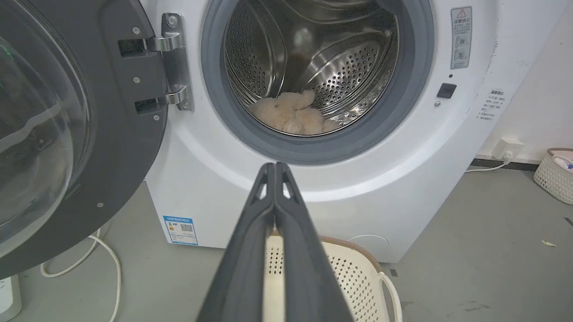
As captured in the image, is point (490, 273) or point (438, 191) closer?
point (438, 191)

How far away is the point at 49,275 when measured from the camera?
0.504 meters

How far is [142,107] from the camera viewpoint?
30.1 centimetres

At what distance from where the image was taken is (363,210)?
18.64 inches

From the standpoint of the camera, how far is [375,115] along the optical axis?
41.0 centimetres

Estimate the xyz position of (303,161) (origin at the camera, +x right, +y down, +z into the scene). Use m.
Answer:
(0.031, 0.002, 0.433)

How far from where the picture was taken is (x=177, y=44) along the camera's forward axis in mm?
306

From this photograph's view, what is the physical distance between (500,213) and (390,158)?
0.757 m

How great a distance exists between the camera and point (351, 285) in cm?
52.0

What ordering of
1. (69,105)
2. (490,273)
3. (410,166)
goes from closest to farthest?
(69,105) < (410,166) < (490,273)

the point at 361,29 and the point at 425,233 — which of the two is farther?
the point at 425,233

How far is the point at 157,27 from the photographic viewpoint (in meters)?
0.293

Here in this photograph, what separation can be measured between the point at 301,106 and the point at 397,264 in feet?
1.683

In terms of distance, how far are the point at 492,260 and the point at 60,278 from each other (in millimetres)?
1184

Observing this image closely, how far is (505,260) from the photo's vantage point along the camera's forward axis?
666mm

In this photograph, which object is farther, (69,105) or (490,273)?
(490,273)

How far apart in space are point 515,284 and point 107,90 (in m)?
1.025

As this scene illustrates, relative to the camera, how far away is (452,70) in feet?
1.062

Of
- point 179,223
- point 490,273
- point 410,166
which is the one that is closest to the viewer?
point 410,166

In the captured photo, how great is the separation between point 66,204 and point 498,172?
1506mm

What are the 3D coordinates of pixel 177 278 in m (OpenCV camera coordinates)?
(-0.268, 0.290, 0.541)

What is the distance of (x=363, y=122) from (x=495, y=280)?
62.8 centimetres

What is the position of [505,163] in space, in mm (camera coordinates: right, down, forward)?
(1008, 11, 1005)
